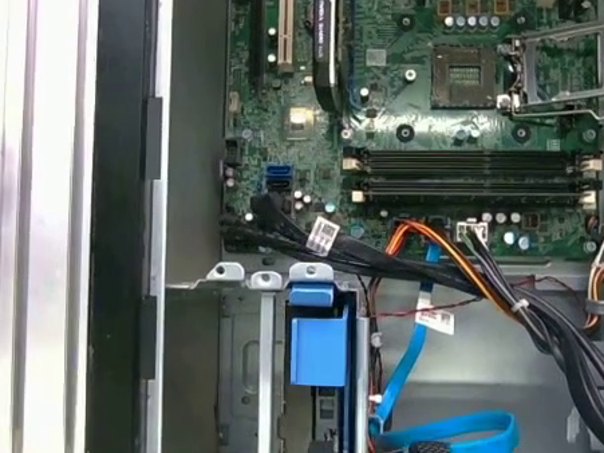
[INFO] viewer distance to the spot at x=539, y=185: 32.5cm
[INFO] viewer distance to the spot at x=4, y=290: 39.8cm
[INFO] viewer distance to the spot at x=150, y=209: 20.8cm
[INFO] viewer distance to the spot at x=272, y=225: 30.3cm
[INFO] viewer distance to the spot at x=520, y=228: 33.2cm
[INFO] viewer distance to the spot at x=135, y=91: 20.7cm
